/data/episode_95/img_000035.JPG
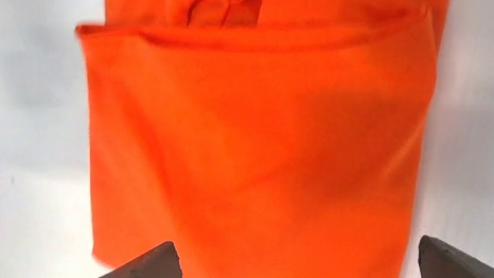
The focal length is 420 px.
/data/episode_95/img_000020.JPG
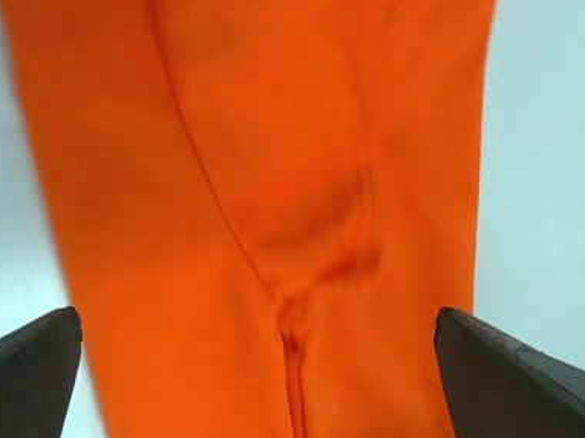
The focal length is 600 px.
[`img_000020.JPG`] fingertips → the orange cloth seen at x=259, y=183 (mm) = 120
